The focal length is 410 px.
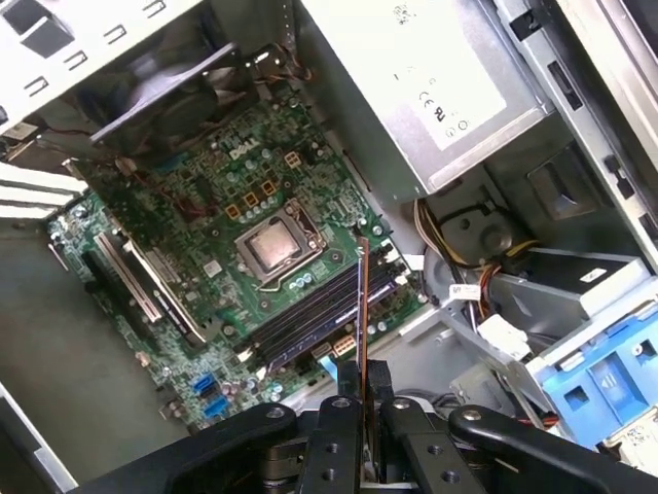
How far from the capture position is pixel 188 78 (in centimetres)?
20.7

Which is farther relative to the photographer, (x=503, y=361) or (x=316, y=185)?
(x=316, y=185)

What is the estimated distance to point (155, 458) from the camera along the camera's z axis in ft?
0.282

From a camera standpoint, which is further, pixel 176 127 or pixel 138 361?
pixel 138 361

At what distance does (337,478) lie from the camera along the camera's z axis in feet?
0.258

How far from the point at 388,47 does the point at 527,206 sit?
0.197 m

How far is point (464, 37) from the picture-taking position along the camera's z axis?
210 mm

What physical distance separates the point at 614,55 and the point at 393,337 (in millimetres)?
264

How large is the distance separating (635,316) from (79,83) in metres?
0.309

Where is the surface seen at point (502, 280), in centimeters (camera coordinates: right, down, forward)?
(13.4, 2.3, 31.4)

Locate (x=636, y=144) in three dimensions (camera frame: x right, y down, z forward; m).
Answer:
(0.153, -0.053, 0.200)

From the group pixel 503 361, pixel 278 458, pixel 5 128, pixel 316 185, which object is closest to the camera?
pixel 278 458

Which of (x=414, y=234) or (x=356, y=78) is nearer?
(x=356, y=78)

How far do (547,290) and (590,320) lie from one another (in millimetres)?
37

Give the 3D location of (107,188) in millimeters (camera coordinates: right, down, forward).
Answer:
(-164, -46, 297)

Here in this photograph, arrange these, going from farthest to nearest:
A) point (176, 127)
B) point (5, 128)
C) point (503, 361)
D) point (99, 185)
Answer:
point (99, 185), point (176, 127), point (503, 361), point (5, 128)

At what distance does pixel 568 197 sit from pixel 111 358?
1.142 ft

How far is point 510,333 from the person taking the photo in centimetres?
24.8

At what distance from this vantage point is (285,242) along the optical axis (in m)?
0.351

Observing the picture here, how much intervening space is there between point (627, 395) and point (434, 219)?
0.187 meters

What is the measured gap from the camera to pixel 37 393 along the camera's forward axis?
0.249 meters

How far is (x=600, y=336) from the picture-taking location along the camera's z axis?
0.219 meters

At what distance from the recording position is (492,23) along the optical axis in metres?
0.209
